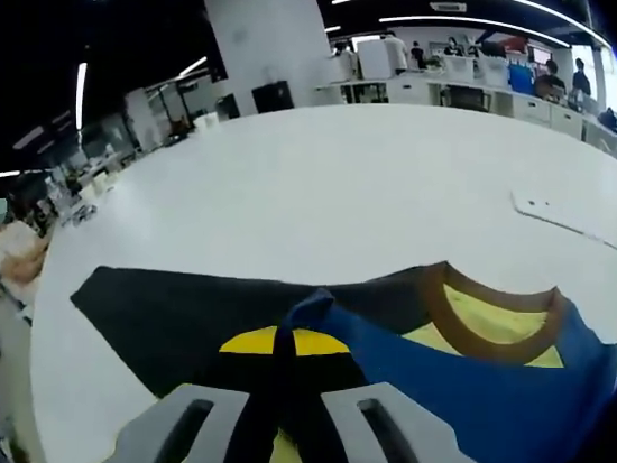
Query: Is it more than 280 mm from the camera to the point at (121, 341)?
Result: no
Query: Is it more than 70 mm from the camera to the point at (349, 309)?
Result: yes
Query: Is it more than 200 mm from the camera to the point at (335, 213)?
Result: yes
